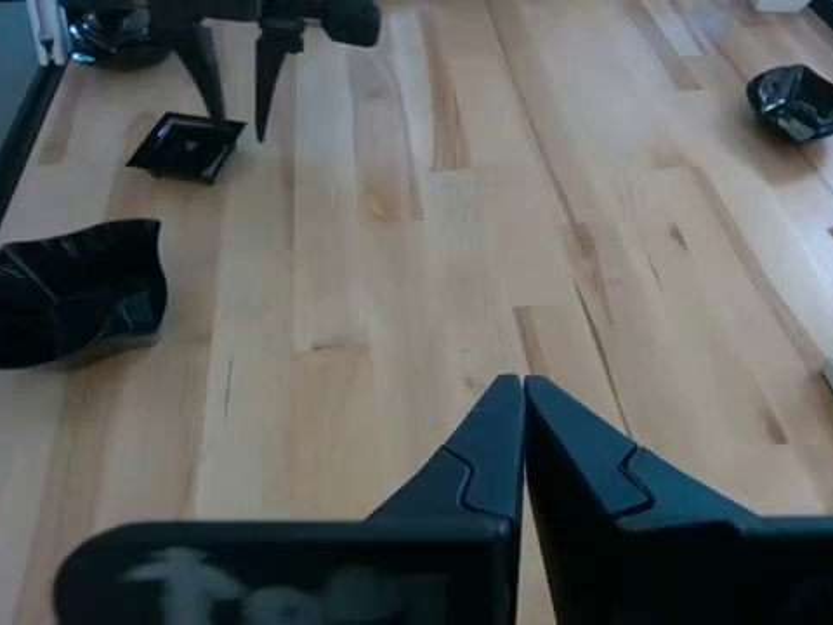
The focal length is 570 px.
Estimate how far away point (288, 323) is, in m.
0.33
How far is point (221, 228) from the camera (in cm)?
37.4
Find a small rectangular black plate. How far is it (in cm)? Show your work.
Pixel: (184, 150)
Edge pixels: (144, 141), (230, 153)
Size in the image = √((230 − 144)² + (153 − 141)²) = 87 px
Real size ≈ 6.5 cm
Depth = focal length × real size / size in the image = 570 × 6.5 / 87 = 42.6 cm
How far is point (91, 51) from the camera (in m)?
0.46
